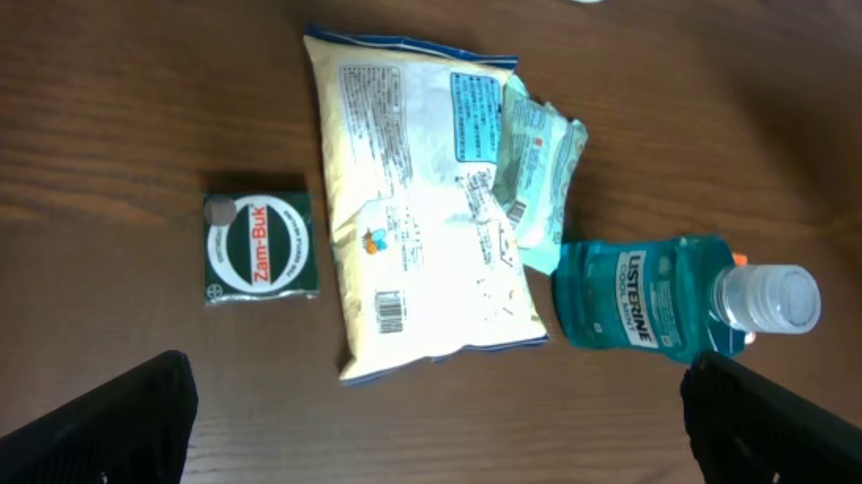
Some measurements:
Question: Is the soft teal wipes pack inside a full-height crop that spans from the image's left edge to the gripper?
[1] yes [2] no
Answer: 2

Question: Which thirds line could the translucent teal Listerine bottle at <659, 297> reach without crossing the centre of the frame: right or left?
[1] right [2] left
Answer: 1

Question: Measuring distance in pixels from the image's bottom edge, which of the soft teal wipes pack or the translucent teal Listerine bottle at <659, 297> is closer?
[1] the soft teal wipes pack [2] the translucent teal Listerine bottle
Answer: 2

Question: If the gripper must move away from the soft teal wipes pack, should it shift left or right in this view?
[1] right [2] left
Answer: 2

